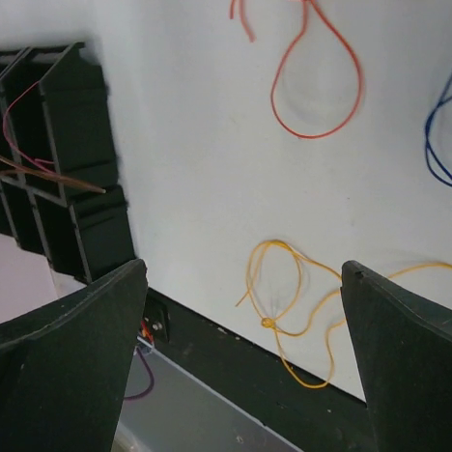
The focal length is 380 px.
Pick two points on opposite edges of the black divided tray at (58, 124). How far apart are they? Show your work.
Real span ≈ 30.4 cm
Edge pixels: (18, 49), (56, 269)
Span in the image = √((56 − 18)² + (269 − 49)²) = 223 px
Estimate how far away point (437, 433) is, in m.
0.08
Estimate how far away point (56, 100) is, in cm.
40.5
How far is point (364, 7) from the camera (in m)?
0.24
